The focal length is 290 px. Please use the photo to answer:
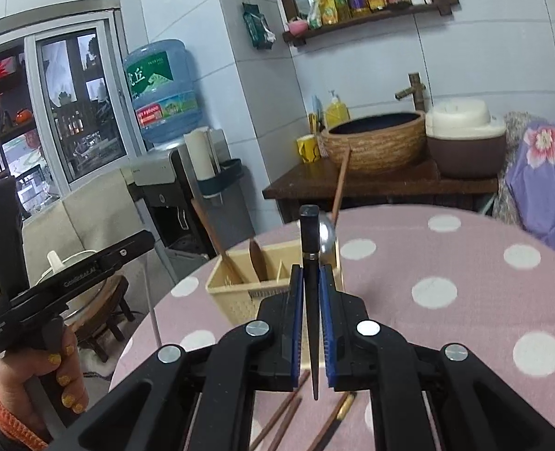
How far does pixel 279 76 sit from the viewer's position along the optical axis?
1.10 m

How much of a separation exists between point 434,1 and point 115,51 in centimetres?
134.0

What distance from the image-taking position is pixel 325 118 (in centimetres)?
117.3

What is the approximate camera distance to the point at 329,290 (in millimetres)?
101

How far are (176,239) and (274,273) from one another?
3.142 feet

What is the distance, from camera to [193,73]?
1012mm

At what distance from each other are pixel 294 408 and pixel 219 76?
1052 millimetres

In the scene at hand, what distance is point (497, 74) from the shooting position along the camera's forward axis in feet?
2.41

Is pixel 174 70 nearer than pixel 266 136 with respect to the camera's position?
Yes

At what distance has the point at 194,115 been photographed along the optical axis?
3.304 feet

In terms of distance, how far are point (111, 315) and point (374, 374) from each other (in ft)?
2.45

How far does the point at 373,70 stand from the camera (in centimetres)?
101.2

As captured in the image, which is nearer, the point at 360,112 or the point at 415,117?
the point at 415,117

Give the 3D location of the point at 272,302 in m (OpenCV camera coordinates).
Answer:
(-0.002, 0.028, 0.100)

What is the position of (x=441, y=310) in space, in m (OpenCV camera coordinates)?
(0.223, 0.123, 0.338)

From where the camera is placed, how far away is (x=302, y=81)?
120.4 centimetres

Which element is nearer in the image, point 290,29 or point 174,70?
point 174,70

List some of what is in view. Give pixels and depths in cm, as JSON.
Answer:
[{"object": "black chopstick", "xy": [310, 272], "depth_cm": 12.1}, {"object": "caddy", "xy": [240, 296], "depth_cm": 28.5}]
